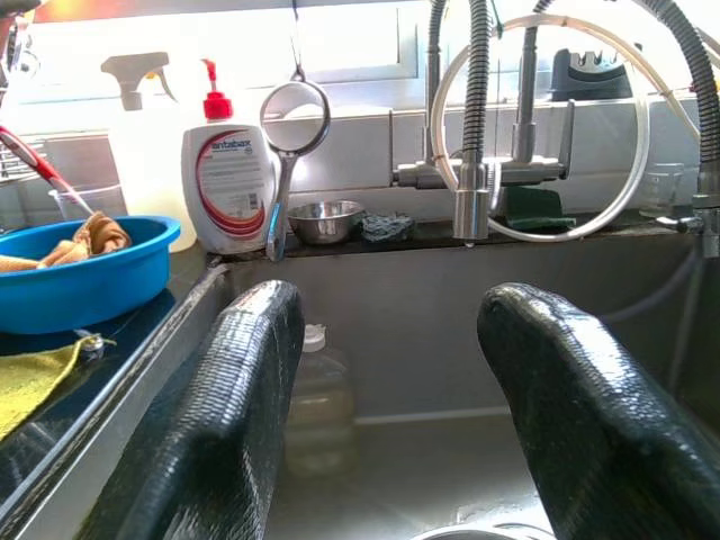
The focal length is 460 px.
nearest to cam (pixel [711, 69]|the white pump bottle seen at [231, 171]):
pixel [711, 69]
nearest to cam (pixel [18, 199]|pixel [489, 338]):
pixel [489, 338]
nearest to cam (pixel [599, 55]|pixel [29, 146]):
pixel [29, 146]
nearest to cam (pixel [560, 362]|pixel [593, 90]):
pixel [560, 362]
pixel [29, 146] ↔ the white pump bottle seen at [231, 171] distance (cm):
19
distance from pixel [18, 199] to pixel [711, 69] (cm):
65
